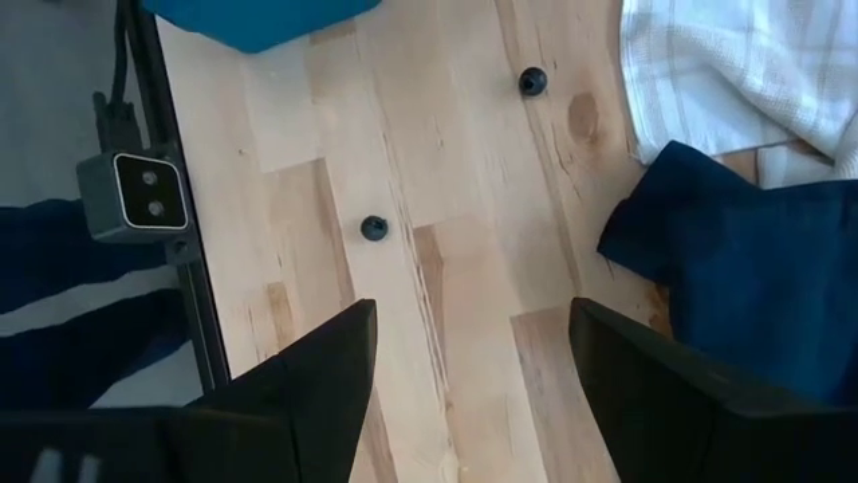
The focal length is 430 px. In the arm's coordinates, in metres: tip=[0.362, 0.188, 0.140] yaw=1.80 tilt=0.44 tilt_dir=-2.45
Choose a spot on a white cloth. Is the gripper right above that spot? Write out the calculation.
White cloth: at (740, 67)
Where the gripper would land: (507, 280)
Gap right in the image: about 0.120 m
Gap up in the image: about 0.113 m
Image right, in the arm's axes = (cos(yaw), sin(yaw)) = (cos(1.80), sin(1.80)) = (-0.227, 0.974)
Image up, in the arm's axes = (-sin(yaw), cos(yaw)) = (-0.974, -0.227)
Move = gap right * image right + gap up * image up = 0.120 * (-0.227, 0.974) + 0.113 * (-0.974, -0.227) = (-0.137, 0.091) m
Target = tip + move = (0.362, 0.188) + (-0.137, 0.091) = (0.225, 0.279) m
Distance to move = sqrt((-0.137)^2 + 0.091^2) = 0.164 m
Lined up (within 0.02 m)? 0.164 >= 0.02, so no
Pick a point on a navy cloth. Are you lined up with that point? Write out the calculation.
Navy cloth: at (748, 248)
Where the gripper would land: (507, 280)
Gap right in the image: about 0.108 m
Gap up in the image: about 0.018 m
Image right, in the arm's axes = (cos(yaw), sin(yaw)) = (cos(1.80), sin(1.80)) = (-0.227, 0.974)
Image up, in the arm's axes = (-sin(yaw), cos(yaw)) = (-0.974, -0.227)
Move = gap right * image right + gap up * image up = 0.108 * (-0.227, 0.974) + 0.018 * (-0.974, -0.227) = (-0.042, 0.101) m
Target = tip + move = (0.362, 0.188) + (-0.042, 0.101) = (0.320, 0.289) m
Distance to move = sqrt((-0.042)^2 + 0.101^2) = 0.109 m
Lined up (within 0.02 m)? 0.109 >= 0.02, so no
